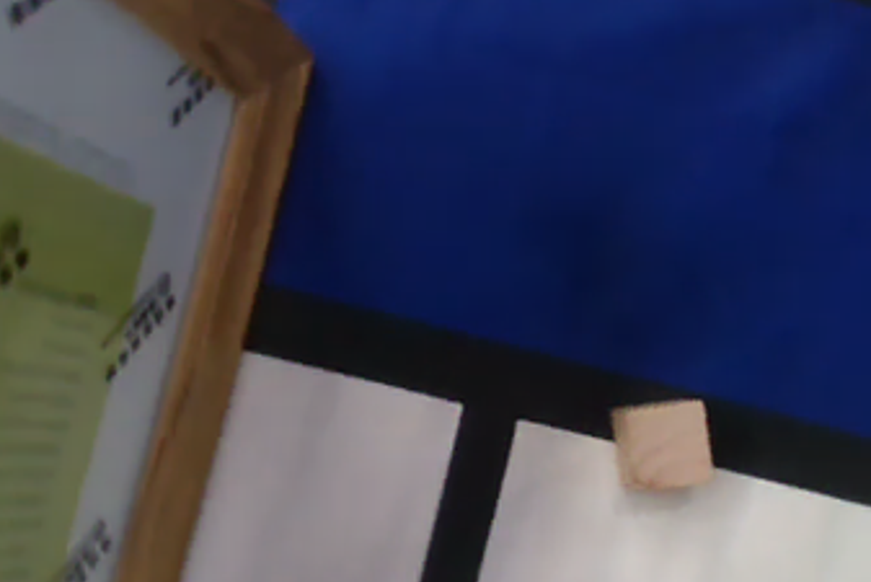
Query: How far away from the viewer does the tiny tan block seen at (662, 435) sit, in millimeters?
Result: 417 mm
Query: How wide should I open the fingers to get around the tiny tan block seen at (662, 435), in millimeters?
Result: 31 mm
